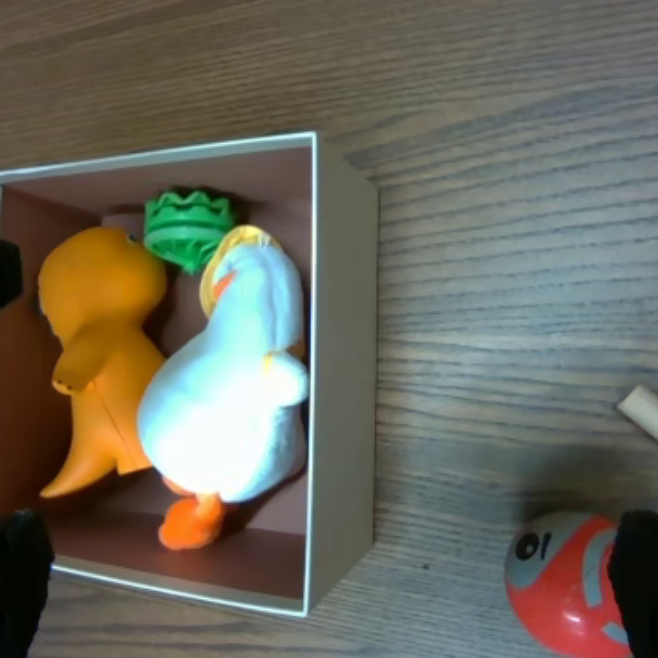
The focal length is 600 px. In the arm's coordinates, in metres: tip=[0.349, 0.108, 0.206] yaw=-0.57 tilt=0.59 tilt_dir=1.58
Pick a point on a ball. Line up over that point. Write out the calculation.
Ball: at (574, 585)
Going straight down, the gripper lands at: (471, 419)
Error right in the image: about 0.045 m
Error up in the image: about -0.055 m
Image right, in the arm's axes = (cos(yaw), sin(yaw)) = (cos(-0.57), sin(-0.57)) = (0.842, -0.540)
Image up, in the arm's axes = (-sin(yaw), cos(yaw)) = (0.540, 0.842)
Move = error right * image right + error up * image up = 0.045 * (0.842, -0.540) + (-0.055) * (0.540, 0.842) = (0.008, -0.071) m
Goal = tip + move = (0.349, 0.108) + (0.008, -0.071) = (0.357, 0.037) m
Distance to move = sqrt(0.008^2 + (-0.071)^2) = 0.071 m
Lined up already (within 0.02 m)? 0.071 >= 0.02, so no
